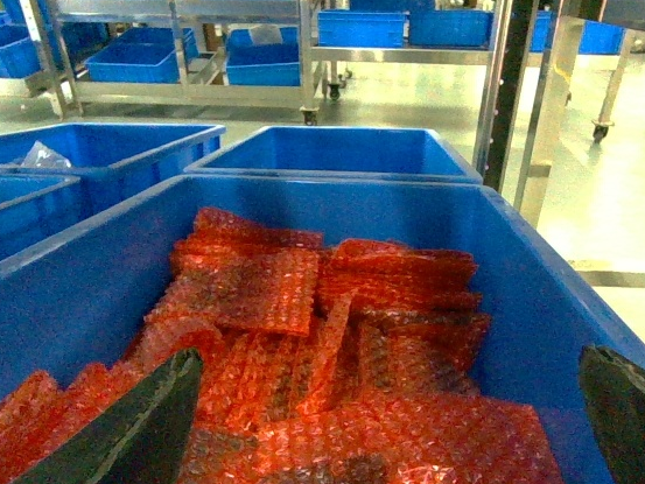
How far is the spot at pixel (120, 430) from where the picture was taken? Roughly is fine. 7 cm.
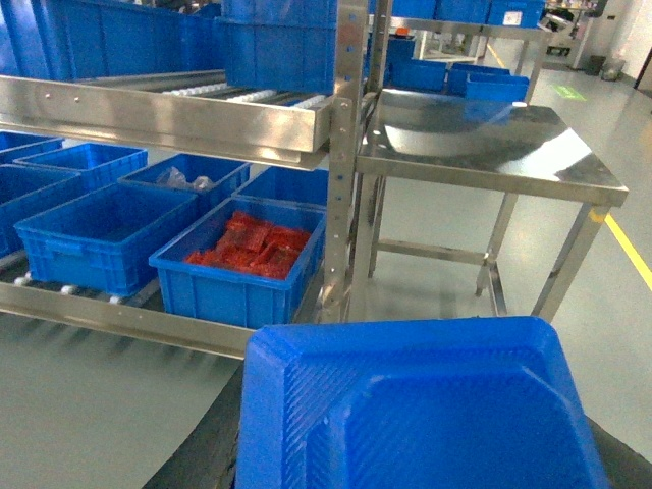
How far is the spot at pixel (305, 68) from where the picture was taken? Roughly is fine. 108 cm.
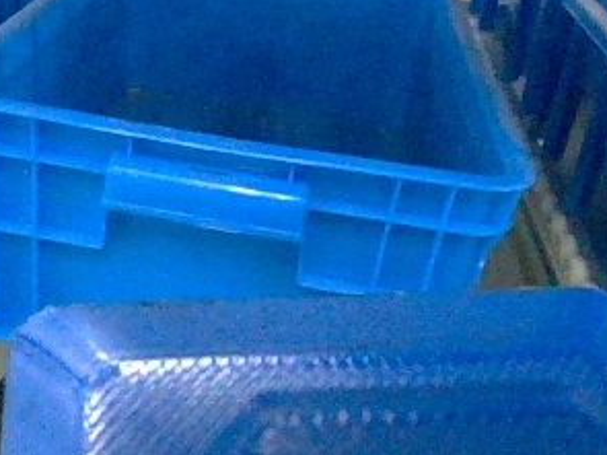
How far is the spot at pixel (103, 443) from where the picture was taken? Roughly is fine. 7 cm.
